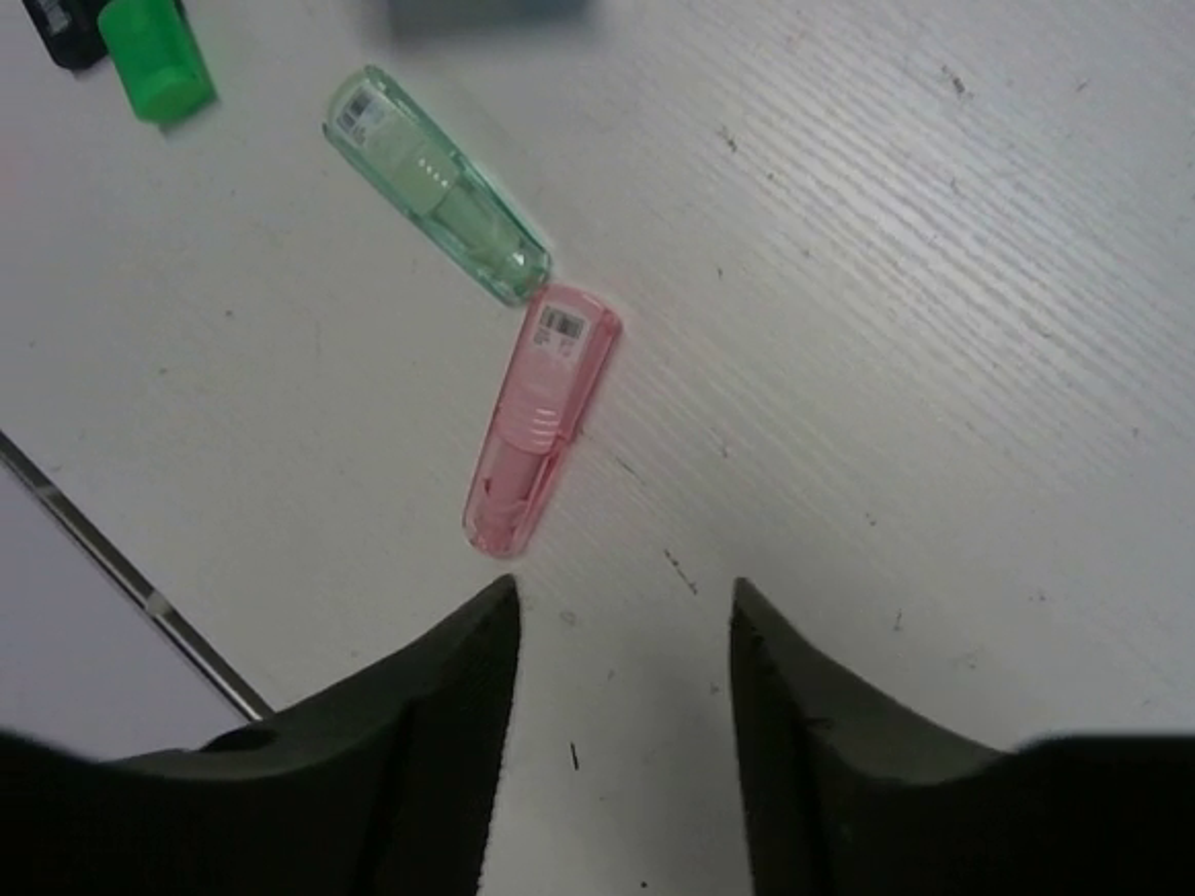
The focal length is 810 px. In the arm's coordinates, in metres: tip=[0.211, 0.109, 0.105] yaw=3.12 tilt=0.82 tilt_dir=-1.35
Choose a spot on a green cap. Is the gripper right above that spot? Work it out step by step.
Green cap: at (148, 35)
Where the gripper would land: (714, 532)
Offset right in the picture ≈ -0.181 m
Offset up in the picture ≈ 0.153 m
Picture right, in the arm's axes = (cos(yaw), sin(yaw)) = (cos(3.12), sin(3.12)) = (-1.000, 0.022)
Picture up, in the arm's axes = (-sin(yaw), cos(yaw)) = (-0.022, -1.000)
Move = offset right * picture right + offset up * picture up = -0.181 * (-1.000, 0.022) + 0.153 * (-0.022, -1.000) = (0.178, -0.157) m
Goal = tip + move = (0.211, 0.109) + (0.178, -0.157) = (0.389, -0.048) m
Distance to move = sqrt(0.178^2 + (-0.157)^2) = 0.237 m
Lined up (within 0.02 m)? 0.237 >= 0.02, so no
